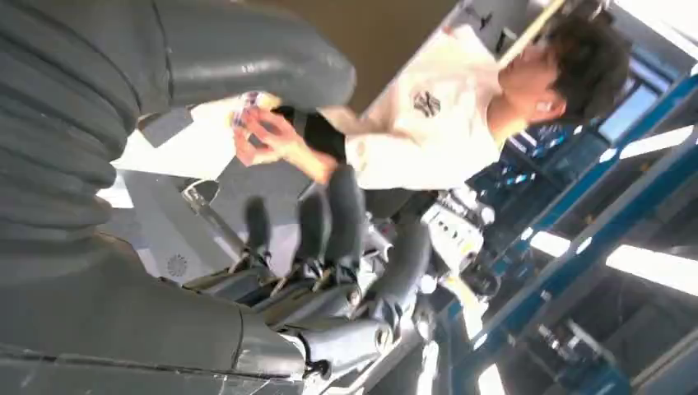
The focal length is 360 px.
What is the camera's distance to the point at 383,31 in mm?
340
